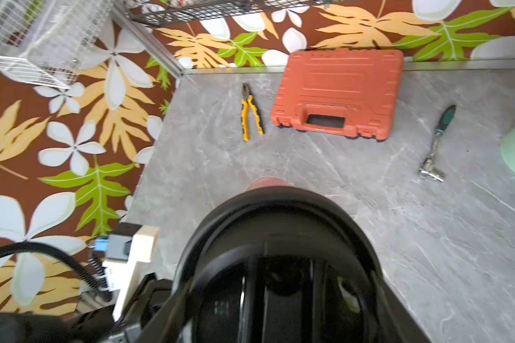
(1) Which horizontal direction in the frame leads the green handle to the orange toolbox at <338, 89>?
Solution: left
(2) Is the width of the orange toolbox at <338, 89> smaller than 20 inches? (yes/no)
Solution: yes
